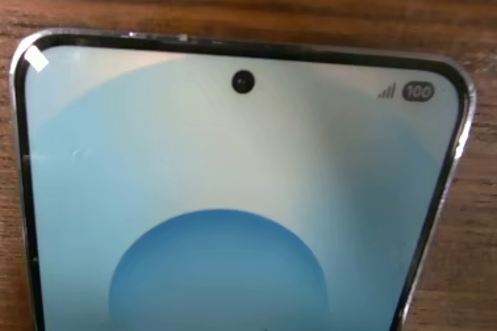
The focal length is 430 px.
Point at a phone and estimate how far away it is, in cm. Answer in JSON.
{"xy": [236, 164], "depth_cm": 7.0}
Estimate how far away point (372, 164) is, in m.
0.071
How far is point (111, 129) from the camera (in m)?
0.067
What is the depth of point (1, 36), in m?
0.068
